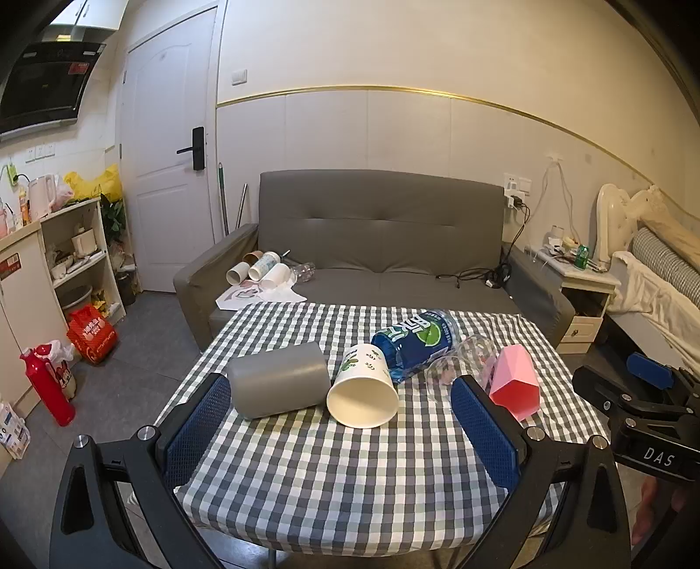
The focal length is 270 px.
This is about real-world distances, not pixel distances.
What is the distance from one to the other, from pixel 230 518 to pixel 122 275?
6.583 feet

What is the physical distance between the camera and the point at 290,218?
1.19m

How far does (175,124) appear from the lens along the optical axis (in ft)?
3.64

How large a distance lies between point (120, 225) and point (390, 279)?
1.76m

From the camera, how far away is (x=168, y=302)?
1551 millimetres

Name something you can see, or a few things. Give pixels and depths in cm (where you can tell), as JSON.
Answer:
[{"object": "grey sofa", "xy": [376, 245], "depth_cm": 117.0}, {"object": "grey cup", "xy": [280, 385], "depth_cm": 25.3}, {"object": "checked tablecloth", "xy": [333, 464], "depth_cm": 22.6}, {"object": "pink faceted cup", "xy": [514, 385], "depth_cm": 24.0}, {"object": "blue-labelled bottle", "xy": [416, 339], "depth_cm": 31.1}, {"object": "red bottle", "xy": [46, 385]}]

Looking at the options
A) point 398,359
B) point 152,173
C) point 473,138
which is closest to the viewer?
point 398,359

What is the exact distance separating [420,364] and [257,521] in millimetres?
249

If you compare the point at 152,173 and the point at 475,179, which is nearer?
the point at 475,179

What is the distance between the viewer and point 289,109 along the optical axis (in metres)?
1.05

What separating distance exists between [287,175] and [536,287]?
1.16m

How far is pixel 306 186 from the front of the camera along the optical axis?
114.2cm

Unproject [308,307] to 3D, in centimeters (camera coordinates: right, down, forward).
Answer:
(-5.9, 1.6, 49.6)

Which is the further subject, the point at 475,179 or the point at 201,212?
the point at 201,212

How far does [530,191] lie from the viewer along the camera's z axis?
105.0 cm

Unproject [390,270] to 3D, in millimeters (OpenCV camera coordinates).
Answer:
(227, -130, 1190)

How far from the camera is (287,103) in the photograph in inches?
40.95

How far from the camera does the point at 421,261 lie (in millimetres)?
1160
